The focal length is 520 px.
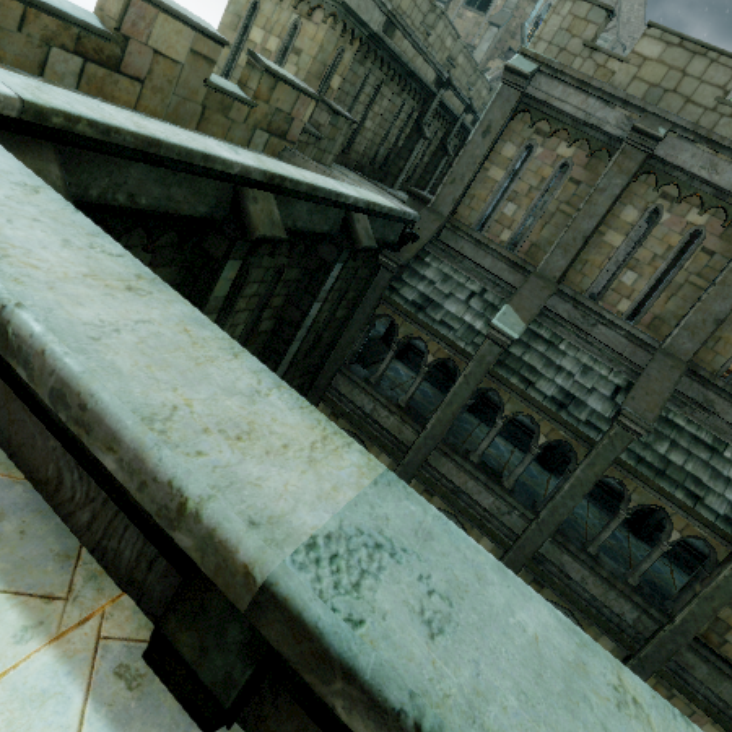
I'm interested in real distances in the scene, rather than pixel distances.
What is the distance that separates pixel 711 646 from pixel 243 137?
585 inches

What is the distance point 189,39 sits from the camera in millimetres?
8712

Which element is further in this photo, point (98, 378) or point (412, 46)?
point (412, 46)

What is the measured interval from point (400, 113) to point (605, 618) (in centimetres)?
1682

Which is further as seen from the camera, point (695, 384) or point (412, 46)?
point (412, 46)

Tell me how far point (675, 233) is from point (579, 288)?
7.46 ft

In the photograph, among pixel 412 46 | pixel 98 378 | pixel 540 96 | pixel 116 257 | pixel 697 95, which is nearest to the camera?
pixel 98 378

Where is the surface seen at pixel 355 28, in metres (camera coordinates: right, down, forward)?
(-0.30, -9.45, 13.72)

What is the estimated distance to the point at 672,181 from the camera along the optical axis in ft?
37.2

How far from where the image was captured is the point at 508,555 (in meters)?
12.9

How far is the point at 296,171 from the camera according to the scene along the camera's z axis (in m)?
7.93

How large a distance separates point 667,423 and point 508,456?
236 inches

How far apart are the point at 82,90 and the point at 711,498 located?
14.0m

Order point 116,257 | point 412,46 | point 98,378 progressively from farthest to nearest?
point 412,46 > point 116,257 > point 98,378

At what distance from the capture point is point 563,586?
12.5 metres

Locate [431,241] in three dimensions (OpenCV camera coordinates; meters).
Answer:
(1.74, -3.37, 13.70)

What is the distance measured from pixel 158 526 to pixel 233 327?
310 inches

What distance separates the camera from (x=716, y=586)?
36.8 feet

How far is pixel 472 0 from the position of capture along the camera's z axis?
36499 mm

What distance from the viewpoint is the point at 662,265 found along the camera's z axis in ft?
38.6

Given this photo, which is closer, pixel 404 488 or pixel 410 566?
pixel 410 566

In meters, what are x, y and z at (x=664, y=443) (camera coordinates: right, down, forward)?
(6.41, 1.59, 11.66)

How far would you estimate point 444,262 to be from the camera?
13456mm
